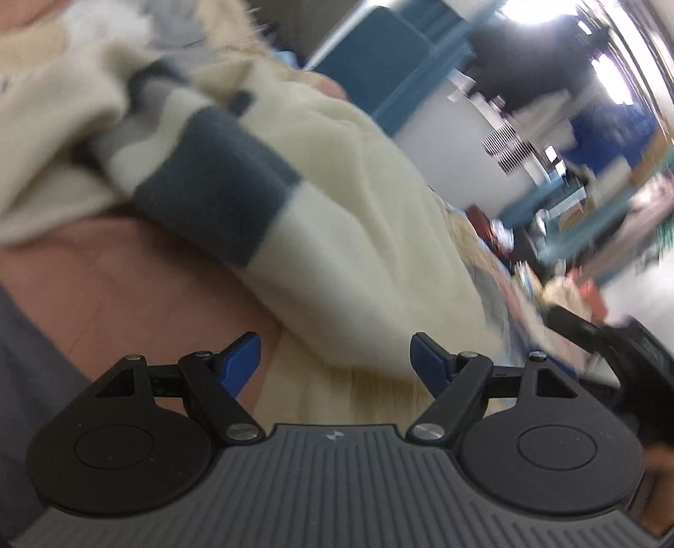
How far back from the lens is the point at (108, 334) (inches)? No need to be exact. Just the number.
5
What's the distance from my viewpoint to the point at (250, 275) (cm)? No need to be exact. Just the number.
20
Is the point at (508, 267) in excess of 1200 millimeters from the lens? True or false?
True
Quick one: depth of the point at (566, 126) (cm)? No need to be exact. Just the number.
122
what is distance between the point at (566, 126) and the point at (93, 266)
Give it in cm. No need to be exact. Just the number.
188
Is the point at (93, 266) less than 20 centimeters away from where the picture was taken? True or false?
True
